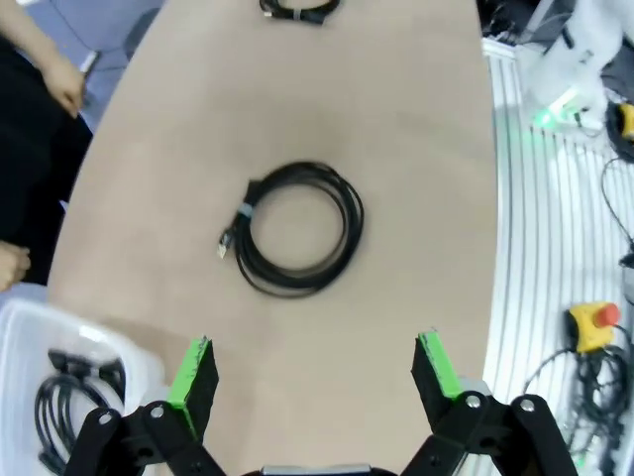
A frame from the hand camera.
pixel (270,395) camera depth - 15 inches
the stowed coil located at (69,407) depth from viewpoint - 14 inches
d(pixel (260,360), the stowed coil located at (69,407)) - 11 inches
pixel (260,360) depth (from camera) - 15 inches
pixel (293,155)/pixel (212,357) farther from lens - pixel (293,155)
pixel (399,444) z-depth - 14 inches
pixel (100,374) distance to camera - 14 inches
